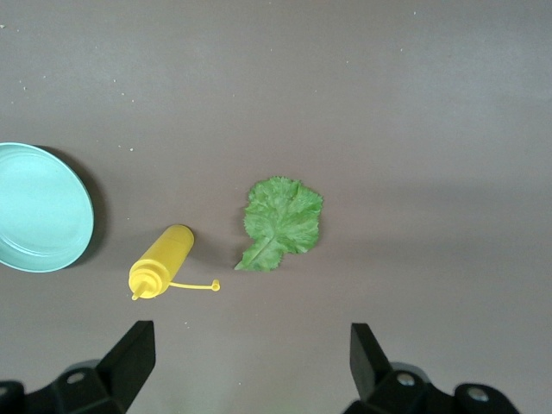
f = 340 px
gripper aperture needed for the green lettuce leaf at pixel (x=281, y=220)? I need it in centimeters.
Something like 11.4 cm.
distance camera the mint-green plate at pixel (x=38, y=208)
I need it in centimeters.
Roughly 50.9 cm from the viewpoint.
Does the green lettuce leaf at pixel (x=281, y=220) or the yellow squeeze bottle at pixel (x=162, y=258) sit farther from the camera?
The green lettuce leaf, by depth.
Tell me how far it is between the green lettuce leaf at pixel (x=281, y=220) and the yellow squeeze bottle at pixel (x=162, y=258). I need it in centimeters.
About 17.8 cm, straight-line.
